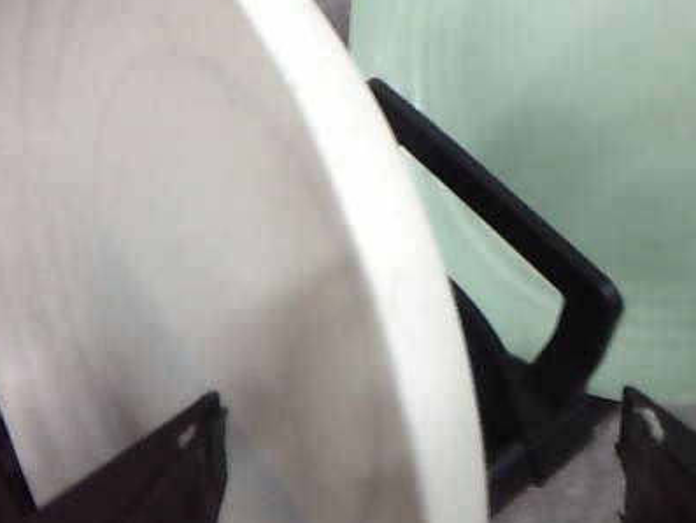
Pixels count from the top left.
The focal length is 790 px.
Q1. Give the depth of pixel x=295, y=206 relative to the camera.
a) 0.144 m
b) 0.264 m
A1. a)

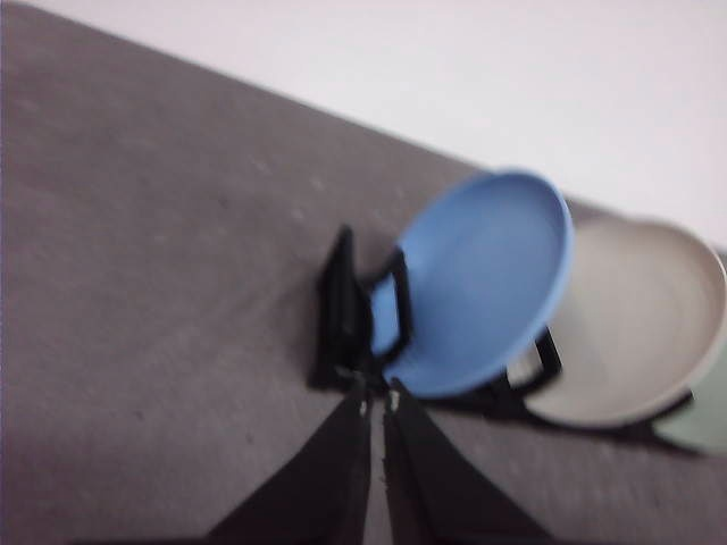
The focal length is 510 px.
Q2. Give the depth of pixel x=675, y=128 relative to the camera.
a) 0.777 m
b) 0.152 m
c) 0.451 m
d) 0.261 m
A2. a)

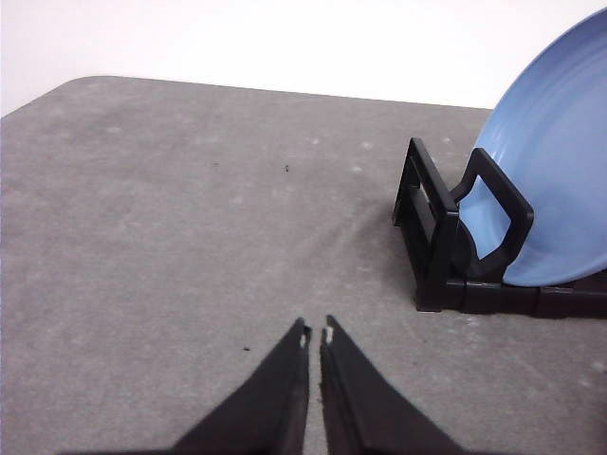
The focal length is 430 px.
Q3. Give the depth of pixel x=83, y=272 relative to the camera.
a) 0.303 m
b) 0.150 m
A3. a)

